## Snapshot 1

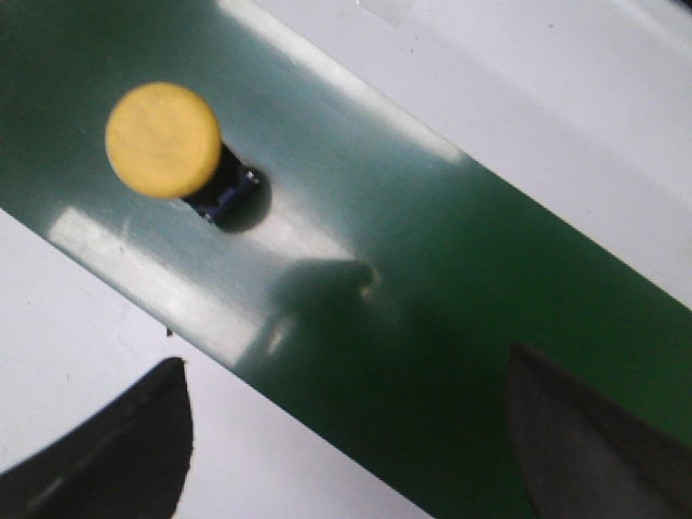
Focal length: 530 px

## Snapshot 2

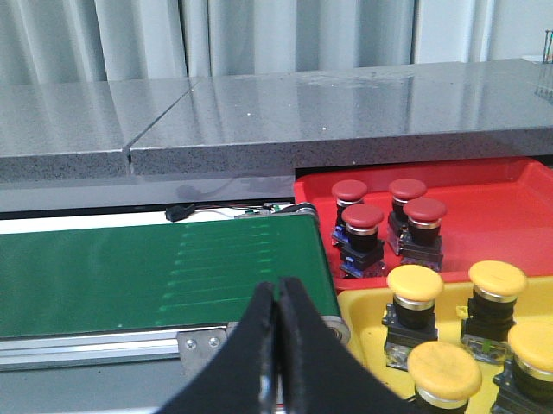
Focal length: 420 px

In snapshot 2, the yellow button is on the right.
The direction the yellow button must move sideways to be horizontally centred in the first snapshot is right.
